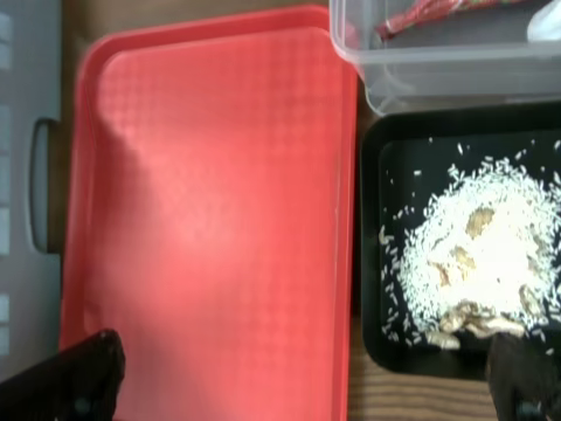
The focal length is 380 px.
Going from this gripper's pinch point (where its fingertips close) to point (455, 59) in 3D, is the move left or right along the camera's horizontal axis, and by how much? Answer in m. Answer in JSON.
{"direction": "right", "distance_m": 0.092}

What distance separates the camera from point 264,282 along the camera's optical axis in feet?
1.122

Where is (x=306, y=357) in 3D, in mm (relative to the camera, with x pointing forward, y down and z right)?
(324, 126, 23)

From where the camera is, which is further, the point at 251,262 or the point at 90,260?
the point at 90,260

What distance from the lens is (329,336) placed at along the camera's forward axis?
0.318 metres

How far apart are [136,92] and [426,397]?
0.396 meters

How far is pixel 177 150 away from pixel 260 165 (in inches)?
3.63

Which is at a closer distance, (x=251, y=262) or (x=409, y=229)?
(x=409, y=229)

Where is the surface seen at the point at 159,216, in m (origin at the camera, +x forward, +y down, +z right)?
(0.386, 0.006, -0.120)

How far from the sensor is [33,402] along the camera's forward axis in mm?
67

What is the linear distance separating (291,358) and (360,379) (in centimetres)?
6.1

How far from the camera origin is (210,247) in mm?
364

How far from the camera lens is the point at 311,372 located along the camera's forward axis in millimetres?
321

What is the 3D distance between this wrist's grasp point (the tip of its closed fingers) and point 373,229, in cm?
22.3

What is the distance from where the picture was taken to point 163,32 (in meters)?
0.382

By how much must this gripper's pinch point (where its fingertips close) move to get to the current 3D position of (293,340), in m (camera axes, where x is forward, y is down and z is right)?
(0.234, 0.078, 0.006)

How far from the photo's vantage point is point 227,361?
1.149 feet

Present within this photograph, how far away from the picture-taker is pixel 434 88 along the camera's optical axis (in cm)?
27.4

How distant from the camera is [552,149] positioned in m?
0.267

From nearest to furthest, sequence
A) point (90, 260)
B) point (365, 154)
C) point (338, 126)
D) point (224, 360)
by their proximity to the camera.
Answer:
point (365, 154)
point (338, 126)
point (224, 360)
point (90, 260)

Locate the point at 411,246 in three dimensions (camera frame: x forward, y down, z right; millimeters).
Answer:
(298, 29, 106)

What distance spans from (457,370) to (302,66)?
0.279 m

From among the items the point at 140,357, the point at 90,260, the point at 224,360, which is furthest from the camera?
the point at 90,260

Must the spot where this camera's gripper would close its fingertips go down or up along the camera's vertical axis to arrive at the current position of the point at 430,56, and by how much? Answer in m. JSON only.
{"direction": "up", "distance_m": 0.122}

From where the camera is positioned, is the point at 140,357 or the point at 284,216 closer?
the point at 284,216

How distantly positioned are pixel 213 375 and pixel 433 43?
1.141 feet

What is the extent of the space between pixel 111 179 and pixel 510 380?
0.408 m
